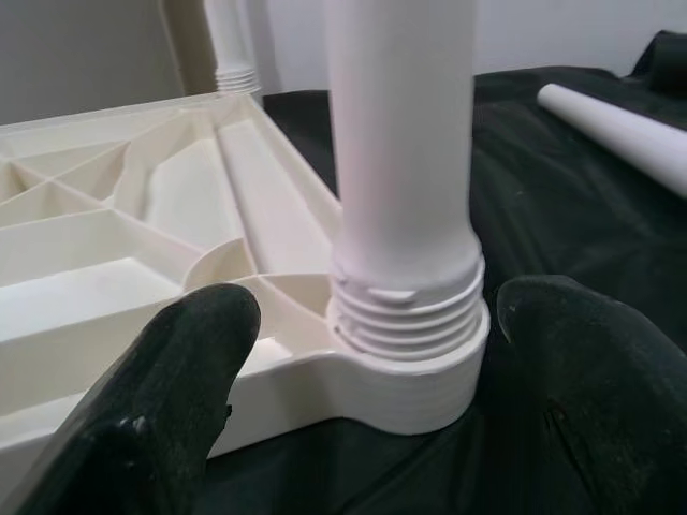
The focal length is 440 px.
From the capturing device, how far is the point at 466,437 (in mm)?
132

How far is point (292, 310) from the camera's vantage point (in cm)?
15.8

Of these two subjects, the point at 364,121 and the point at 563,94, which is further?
the point at 563,94

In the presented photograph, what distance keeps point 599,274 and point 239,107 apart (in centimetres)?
38.3

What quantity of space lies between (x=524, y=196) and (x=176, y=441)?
0.785 ft

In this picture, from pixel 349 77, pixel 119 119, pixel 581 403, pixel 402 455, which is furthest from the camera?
pixel 119 119

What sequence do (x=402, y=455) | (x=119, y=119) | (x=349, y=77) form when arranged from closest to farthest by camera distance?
(x=349, y=77), (x=402, y=455), (x=119, y=119)

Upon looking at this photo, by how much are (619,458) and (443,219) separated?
66mm

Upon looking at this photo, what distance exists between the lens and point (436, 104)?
3.98 inches

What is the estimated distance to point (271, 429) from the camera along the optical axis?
140mm

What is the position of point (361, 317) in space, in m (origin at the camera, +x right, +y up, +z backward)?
(0.005, -0.020, -0.126)

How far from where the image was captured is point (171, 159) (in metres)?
0.41

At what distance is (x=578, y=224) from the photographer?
0.23 metres

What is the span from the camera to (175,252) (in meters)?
0.23

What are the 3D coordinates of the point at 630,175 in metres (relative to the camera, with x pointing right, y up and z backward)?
(0.178, 0.046, -0.267)

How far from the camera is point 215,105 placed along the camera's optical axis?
466 mm

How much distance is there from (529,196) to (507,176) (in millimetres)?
30

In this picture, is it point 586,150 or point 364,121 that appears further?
point 586,150

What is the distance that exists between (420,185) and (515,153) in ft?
0.76

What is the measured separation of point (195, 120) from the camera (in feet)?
1.50

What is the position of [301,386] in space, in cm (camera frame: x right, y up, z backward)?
(-1.3, -4.3, -13.6)

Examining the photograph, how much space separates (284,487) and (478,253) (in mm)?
89

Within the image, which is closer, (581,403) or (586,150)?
(581,403)
